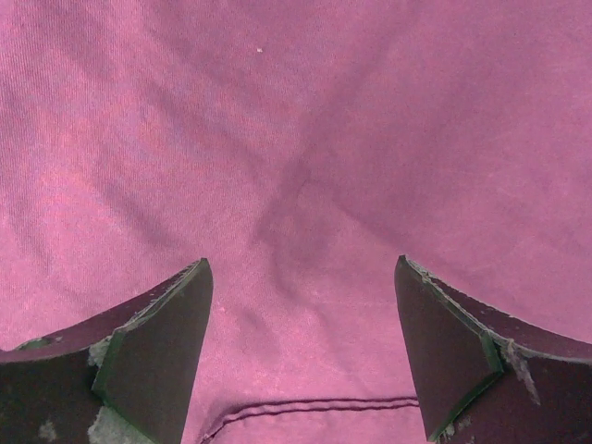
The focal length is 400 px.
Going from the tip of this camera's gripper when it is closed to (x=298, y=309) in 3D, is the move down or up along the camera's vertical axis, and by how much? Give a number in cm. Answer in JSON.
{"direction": "down", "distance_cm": 2.8}

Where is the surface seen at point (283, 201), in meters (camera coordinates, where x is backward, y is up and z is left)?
(-0.193, 0.010, 0.006)

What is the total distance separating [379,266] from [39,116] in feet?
0.559

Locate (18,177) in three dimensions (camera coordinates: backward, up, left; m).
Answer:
(-0.174, 0.019, 0.119)

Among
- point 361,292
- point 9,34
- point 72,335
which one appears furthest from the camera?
point 361,292

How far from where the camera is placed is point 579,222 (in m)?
0.219

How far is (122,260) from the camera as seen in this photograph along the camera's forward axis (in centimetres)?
19.0

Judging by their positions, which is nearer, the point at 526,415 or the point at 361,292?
the point at 526,415

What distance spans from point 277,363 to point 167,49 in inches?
6.41

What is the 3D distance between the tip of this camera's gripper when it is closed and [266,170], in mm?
59

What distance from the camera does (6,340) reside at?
0.192 metres

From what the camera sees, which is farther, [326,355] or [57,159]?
[326,355]

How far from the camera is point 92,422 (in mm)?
68

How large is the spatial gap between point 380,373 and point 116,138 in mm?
184

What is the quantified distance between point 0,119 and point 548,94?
0.252m

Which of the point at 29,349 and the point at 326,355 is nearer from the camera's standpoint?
the point at 29,349

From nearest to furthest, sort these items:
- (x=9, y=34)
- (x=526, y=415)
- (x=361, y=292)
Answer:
(x=526, y=415), (x=9, y=34), (x=361, y=292)

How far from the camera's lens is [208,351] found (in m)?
0.209

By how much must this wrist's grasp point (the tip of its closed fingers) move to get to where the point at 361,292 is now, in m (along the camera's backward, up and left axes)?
(-0.062, -0.020, -0.032)

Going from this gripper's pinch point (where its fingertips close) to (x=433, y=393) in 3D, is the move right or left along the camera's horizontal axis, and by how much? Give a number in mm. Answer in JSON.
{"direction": "right", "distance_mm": 34}

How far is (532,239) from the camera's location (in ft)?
0.715

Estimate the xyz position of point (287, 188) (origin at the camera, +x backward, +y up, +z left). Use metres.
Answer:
(-0.192, 0.016, 0.004)

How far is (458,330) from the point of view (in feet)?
0.288

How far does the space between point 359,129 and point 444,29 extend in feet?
0.196

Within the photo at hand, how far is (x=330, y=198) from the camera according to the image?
0.196 metres

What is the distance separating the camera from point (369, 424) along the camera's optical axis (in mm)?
237

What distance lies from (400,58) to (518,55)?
6.0cm
